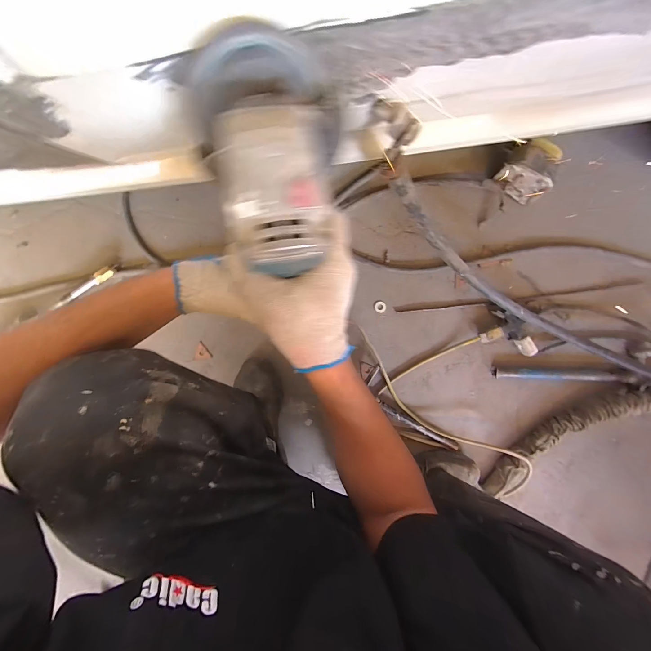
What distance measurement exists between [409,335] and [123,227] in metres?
0.627

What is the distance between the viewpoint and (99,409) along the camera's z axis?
193 mm

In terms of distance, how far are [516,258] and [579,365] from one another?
0.842 ft

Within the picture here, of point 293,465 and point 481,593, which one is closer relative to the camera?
point 481,593

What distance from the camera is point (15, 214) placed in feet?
1.848

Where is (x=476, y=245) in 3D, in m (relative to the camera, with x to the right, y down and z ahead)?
(0.308, -0.162, 0.580)

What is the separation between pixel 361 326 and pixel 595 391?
509 millimetres

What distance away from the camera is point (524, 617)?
0.231 m

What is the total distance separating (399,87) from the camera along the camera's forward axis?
210 mm

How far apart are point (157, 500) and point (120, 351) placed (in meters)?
0.123

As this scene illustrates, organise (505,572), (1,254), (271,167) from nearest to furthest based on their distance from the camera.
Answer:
1. (271,167)
2. (505,572)
3. (1,254)

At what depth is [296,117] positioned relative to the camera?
0.532 ft

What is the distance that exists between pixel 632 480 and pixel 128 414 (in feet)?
3.440

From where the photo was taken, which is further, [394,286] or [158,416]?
[394,286]

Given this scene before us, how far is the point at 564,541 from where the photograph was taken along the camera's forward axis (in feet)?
0.894

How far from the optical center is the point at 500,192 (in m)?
0.525

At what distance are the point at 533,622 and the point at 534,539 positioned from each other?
0.064 meters

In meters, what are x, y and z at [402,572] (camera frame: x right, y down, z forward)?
(0.063, 0.203, 0.234)

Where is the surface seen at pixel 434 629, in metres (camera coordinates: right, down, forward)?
(0.078, 0.219, 0.205)

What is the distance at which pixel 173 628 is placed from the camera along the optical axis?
0.164 metres

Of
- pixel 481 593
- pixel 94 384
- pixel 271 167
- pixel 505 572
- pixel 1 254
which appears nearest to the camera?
pixel 271 167

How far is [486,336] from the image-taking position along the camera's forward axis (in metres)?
0.559
